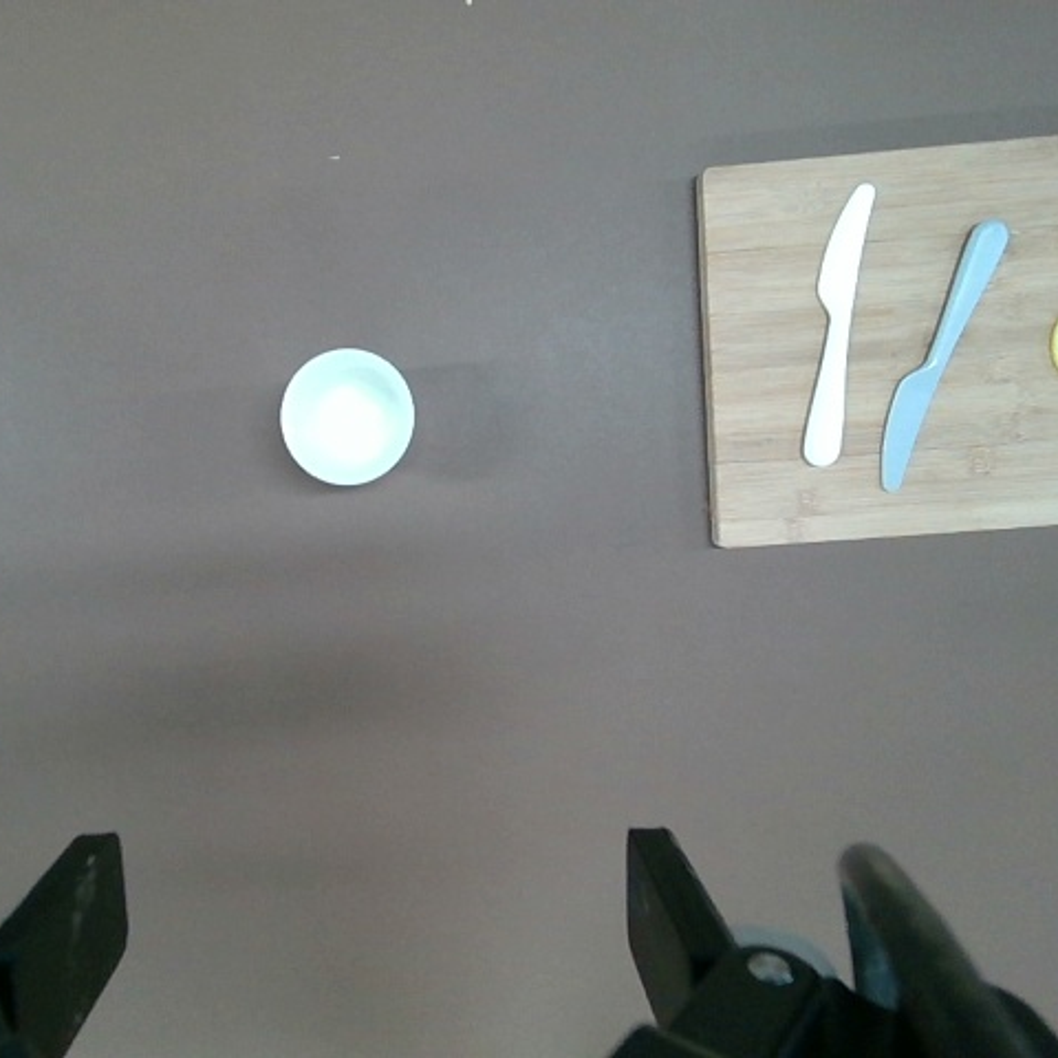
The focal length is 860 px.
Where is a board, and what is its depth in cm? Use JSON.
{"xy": [1021, 446], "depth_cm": 53.5}
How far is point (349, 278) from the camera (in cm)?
55.5
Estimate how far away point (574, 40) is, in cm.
53.3
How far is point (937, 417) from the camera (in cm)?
53.4
